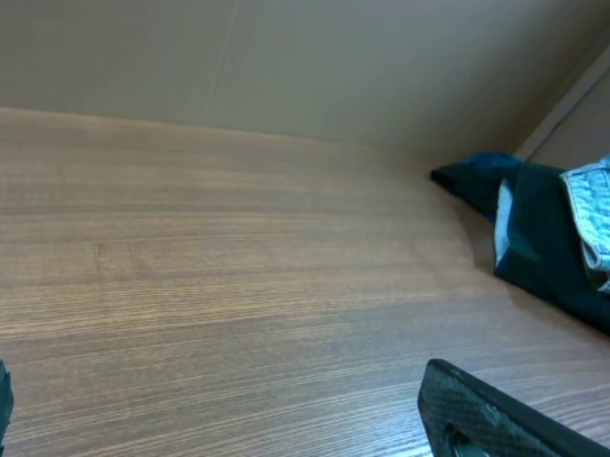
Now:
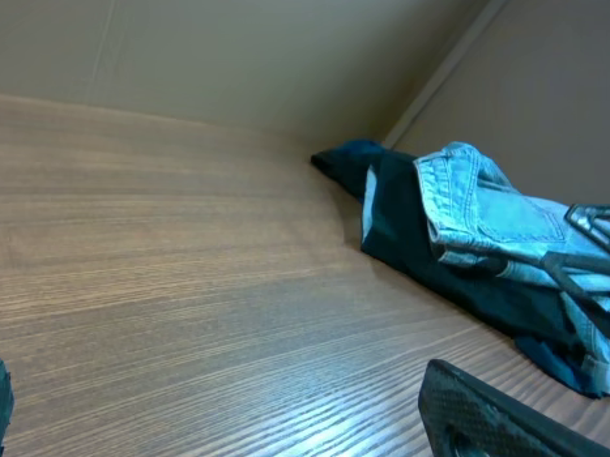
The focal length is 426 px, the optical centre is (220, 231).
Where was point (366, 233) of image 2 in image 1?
[500, 255]
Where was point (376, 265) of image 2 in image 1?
[514, 292]
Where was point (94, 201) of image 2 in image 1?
[213, 218]
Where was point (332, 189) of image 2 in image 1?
[457, 207]
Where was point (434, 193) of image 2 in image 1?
[590, 212]
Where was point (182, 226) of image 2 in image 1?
[298, 244]
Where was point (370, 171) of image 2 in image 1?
[503, 187]
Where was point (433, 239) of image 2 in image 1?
[590, 265]
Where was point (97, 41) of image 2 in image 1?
[215, 66]
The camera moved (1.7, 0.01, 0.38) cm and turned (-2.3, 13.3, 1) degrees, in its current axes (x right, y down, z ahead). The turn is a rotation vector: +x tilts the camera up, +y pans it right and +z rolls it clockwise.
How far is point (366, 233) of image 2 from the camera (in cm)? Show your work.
Same point in image 1: (500, 255)
Lens distortion: small
With the camera's turn undone = (500, 255) rotated by (2.3, -13.3, -1) degrees = (375, 233)
Parallax in x = 375 − 366 = 9 px, too small to triangulate
Depth by eye ≈ 58.6 cm
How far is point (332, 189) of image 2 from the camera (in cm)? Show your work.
Same point in image 1: (457, 207)
Lens distortion: small
With the camera's turn undone = (457, 207) rotated by (2.3, -13.3, -1) degrees = (340, 190)
Parallax in x = 340 − 332 = 8 px, too small to triangulate
Depth by eye ≈ 72.2 cm
